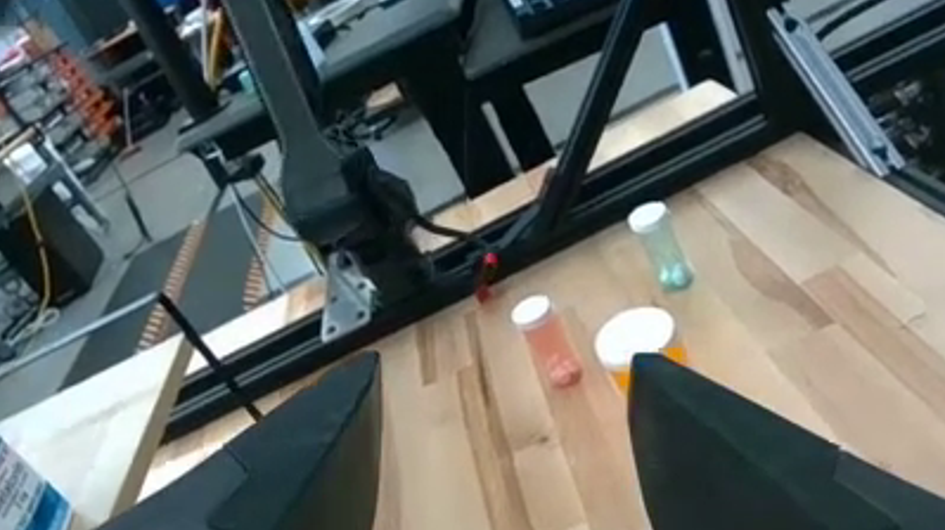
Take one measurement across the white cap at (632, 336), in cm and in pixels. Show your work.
Actual span ≈ 4.4 cm
Edge pixels: (600, 356), (669, 314)
Apparent span = √((669 - 600)² + (356 - 314)²) = 81 px
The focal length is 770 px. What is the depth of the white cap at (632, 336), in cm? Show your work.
Depth = focal length × actual span / apparent span = 770 × 4.4 / 81 = 41.8 cm
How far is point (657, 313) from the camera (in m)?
0.424
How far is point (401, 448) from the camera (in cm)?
54.2
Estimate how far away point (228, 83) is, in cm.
116.6
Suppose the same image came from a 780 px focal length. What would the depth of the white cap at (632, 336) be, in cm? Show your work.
Depth = focal length × actual span / apparent span = 780 × 4.4 / 81 = 42.4 cm
